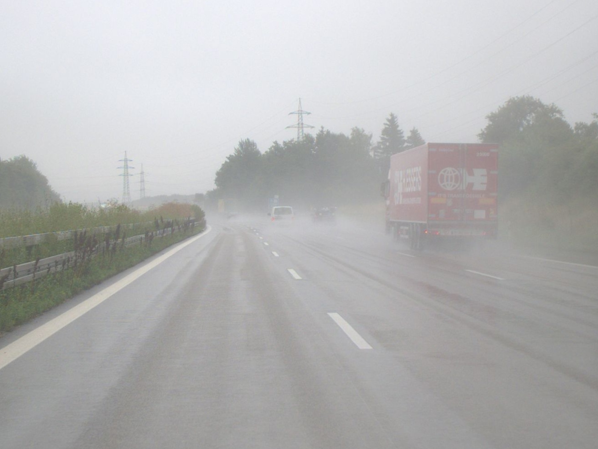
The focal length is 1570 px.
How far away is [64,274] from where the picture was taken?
83.1 ft

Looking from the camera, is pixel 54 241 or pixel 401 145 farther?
pixel 401 145

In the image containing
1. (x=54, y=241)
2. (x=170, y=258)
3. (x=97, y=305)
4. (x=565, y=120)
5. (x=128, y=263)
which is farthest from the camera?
(x=565, y=120)

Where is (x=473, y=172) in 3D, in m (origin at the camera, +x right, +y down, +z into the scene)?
(6.24, -1.85, 56.44)

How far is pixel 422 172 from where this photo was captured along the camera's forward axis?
185ft

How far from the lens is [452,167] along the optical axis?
185 ft

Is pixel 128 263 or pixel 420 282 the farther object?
pixel 420 282

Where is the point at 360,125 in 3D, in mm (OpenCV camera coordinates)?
(2234, -3525, 56611)

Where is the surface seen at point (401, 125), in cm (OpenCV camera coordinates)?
(369, -351, 5655)

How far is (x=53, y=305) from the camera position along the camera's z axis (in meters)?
23.5

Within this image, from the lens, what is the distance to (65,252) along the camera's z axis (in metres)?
29.0

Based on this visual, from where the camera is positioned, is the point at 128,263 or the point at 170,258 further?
the point at 170,258

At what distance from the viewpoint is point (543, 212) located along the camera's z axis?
185 ft

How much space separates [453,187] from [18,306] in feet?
123

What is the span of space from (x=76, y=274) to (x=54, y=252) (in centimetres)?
137

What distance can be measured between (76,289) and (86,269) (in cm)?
252

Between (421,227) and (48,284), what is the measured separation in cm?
3263

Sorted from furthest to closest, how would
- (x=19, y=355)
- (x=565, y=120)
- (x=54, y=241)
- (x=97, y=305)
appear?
(x=565, y=120)
(x=54, y=241)
(x=97, y=305)
(x=19, y=355)

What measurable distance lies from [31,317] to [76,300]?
16.1 ft

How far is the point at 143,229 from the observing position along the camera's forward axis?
49.5 metres

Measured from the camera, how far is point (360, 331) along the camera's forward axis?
19.8 meters

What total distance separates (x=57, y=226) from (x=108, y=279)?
2.17 m

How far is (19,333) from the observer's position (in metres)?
19.5
